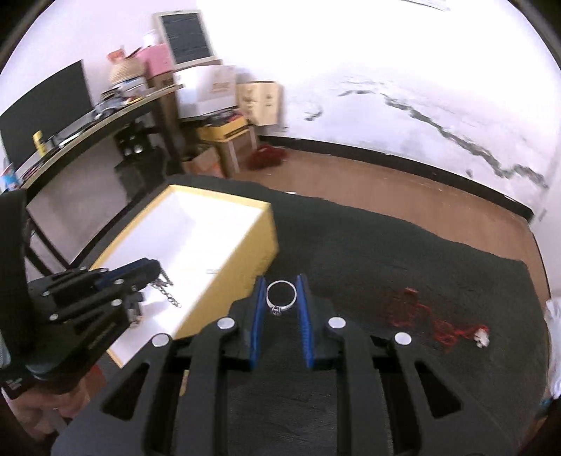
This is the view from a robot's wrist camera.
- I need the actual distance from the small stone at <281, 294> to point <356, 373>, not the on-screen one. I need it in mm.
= 79
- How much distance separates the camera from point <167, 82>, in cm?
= 105.9
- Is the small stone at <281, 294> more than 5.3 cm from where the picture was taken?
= Yep.
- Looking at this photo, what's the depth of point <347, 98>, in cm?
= 122.0
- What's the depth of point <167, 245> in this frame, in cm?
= 43.9
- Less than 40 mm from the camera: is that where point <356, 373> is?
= Nope.
